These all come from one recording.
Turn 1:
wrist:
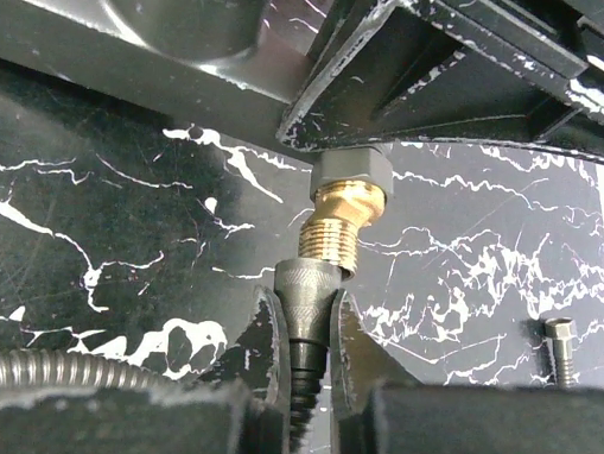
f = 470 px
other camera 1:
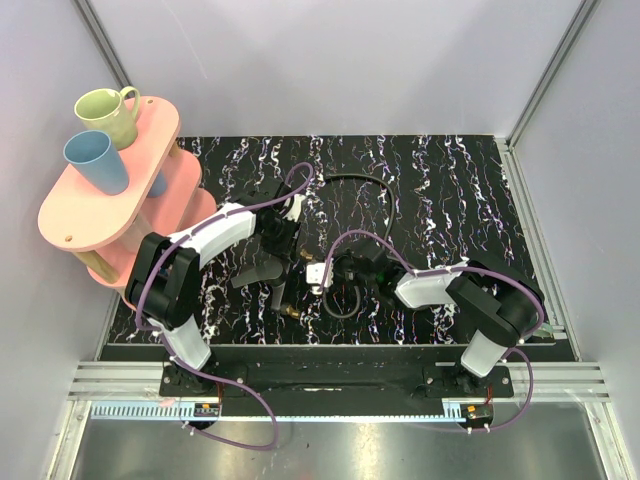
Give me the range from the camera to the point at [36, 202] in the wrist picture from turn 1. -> Depth: 16.2 cm.
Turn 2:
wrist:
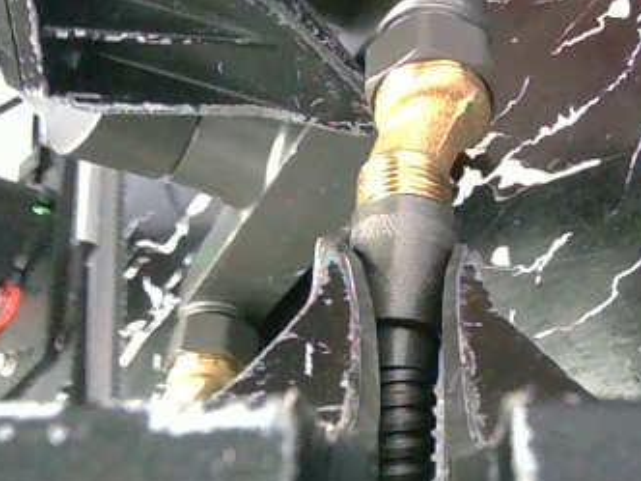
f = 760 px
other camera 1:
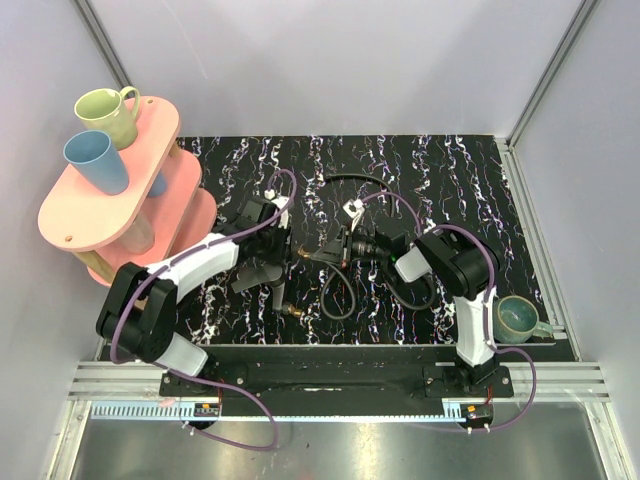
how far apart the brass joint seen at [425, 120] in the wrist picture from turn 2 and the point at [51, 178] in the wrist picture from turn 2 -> Somewhere around 40.1 cm.
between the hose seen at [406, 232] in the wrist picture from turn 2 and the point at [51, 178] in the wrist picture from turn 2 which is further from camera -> That's the point at [51, 178] in the wrist picture from turn 2.
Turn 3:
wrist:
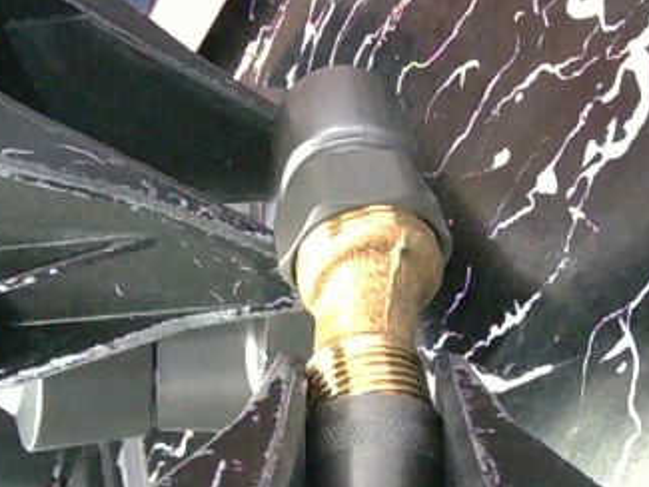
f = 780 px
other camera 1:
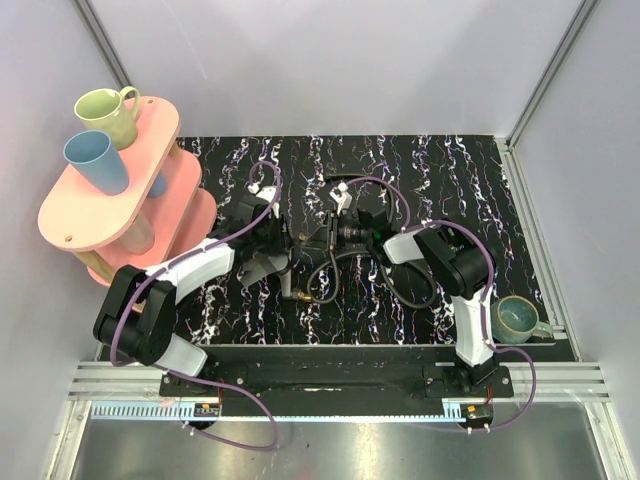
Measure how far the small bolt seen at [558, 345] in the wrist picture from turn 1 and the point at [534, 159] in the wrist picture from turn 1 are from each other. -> Somewhere around 16.9 cm.
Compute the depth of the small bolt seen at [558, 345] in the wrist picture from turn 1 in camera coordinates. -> Estimated at 38.0 cm.
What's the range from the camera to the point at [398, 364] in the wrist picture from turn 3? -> It's roughly 12.2 cm from the lens.
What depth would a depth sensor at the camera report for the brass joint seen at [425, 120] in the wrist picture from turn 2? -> About 15.2 cm.
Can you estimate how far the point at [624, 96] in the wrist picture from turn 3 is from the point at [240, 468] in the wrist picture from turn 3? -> Just about 14.7 cm.
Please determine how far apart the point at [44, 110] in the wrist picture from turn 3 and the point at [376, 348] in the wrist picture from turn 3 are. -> About 10.4 cm.
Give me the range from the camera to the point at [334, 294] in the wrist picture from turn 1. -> Depth: 13.7 cm.
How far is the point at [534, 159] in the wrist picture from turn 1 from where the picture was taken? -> Approximately 42.6 cm.
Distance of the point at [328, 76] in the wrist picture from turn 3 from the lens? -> Around 16.0 cm.
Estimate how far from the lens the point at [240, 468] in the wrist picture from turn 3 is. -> I'd say 9.1 cm.
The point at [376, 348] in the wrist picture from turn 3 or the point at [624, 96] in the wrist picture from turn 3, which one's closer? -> That would be the point at [376, 348] in the wrist picture from turn 3.
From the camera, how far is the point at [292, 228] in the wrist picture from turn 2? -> I'd estimate 23.8 cm.
